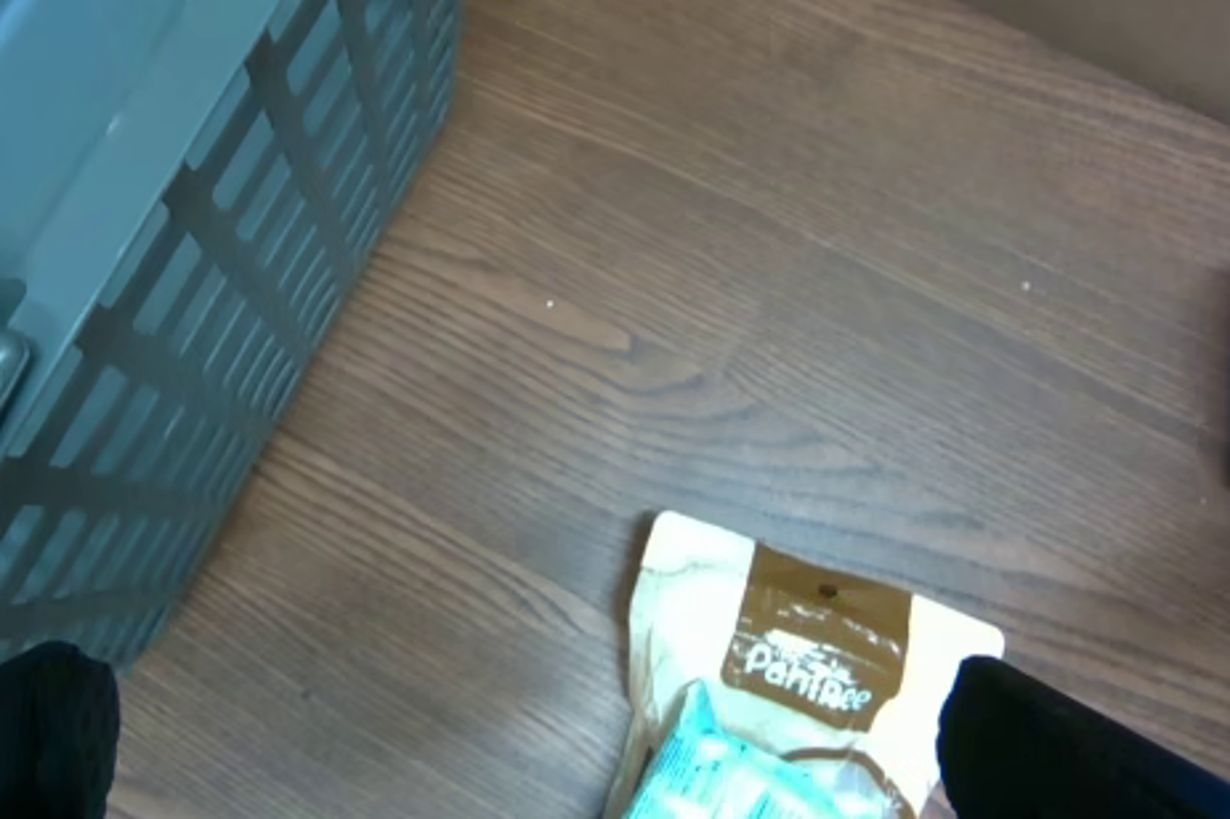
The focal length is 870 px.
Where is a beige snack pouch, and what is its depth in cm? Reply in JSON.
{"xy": [814, 658], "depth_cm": 35.4}
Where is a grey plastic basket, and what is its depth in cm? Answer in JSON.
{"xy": [51, 131], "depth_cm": 42.7}
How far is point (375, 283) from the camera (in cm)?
42.8
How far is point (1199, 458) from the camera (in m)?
0.413
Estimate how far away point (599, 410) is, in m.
0.416
